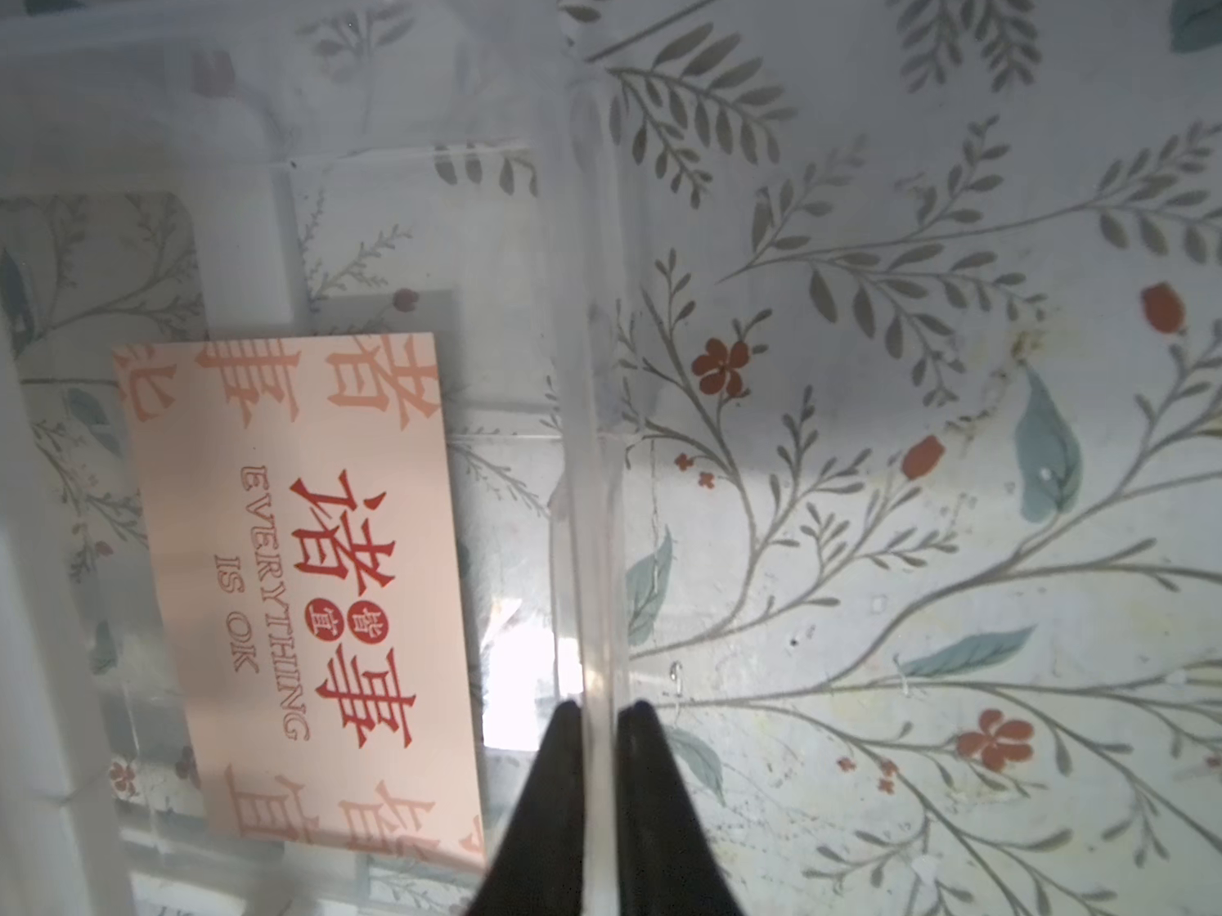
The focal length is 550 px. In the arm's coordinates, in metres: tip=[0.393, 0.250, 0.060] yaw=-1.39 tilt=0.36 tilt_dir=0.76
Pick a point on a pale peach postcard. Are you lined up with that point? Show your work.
Pale peach postcard: pixel (288, 437)
Going straight down, the gripper lands at: (651, 598)
Gap right in the picture ≈ -0.098 m
Gap up in the picture ≈ 0.035 m
Picture right, in the arm's axes = (cos(yaw), sin(yaw)) = (cos(-1.39), sin(-1.39)) = (0.180, -0.984)
Picture up, in the arm's axes = (-sin(yaw), cos(yaw)) = (0.984, 0.180)
Move = gap right × picture right + gap up × picture up = -0.098 × (0.180, -0.984) + 0.035 × (0.984, 0.180) = (0.017, 0.103) m
New position = tip + move = (0.393, 0.250) + (0.017, 0.103) = (0.410, 0.353) m
Length of the move = √(0.017² + 0.103²) = 0.104 m
Lined up (within 0.02 m)? 0.104 ≥ 0.02, so no
